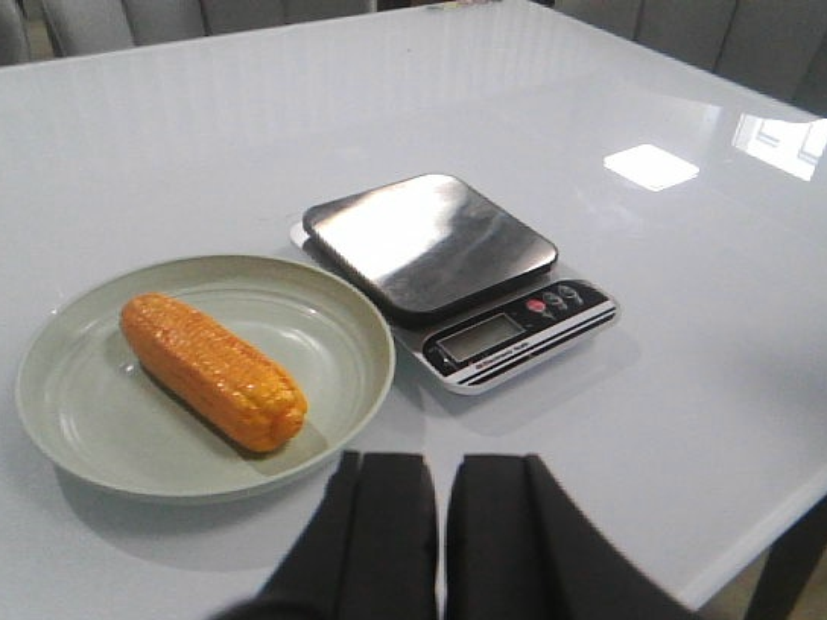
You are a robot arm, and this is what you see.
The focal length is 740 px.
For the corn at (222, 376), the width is forty-two millimetres.
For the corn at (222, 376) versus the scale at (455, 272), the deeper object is the scale.
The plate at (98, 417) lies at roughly three hundred ninety-nine millimetres from the camera.
